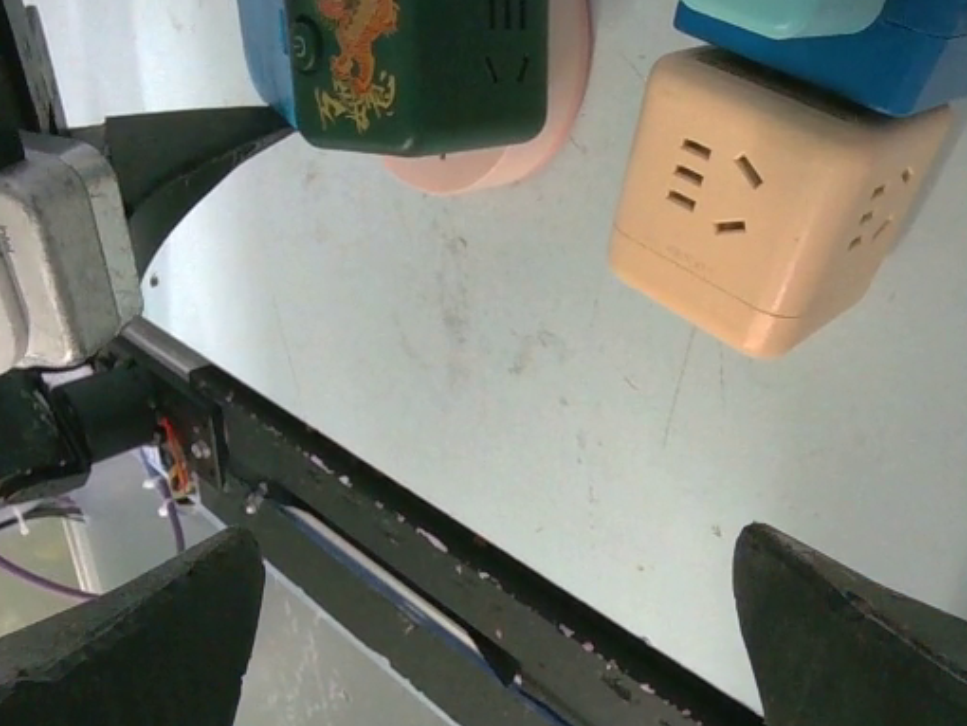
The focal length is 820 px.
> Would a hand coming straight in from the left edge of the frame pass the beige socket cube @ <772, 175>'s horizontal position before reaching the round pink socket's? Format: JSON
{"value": "no"}
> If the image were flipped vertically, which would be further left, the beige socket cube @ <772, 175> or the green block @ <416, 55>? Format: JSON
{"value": "the green block"}
